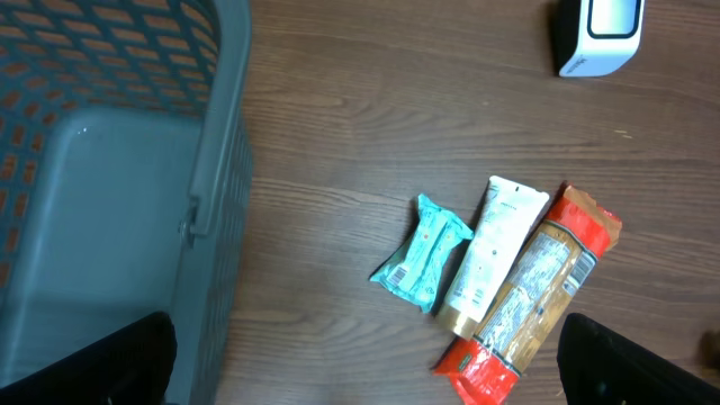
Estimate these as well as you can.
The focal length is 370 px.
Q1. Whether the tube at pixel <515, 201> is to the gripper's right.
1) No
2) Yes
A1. 2)

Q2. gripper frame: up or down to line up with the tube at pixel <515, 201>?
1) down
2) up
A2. 1)

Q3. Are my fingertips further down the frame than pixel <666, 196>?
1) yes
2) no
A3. 1)

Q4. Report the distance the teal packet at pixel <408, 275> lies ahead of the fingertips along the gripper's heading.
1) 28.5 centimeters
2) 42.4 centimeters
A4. 1)

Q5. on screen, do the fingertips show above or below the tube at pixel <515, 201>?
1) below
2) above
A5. 1)

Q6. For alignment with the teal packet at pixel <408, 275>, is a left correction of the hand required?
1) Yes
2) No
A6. 2)

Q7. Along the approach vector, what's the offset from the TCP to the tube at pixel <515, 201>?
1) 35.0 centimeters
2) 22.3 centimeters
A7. 1)

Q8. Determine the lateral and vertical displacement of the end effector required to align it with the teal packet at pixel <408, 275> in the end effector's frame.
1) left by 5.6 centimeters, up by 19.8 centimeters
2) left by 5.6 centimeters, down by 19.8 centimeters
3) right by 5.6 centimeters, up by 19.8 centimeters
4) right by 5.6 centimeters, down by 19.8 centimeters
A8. 4)

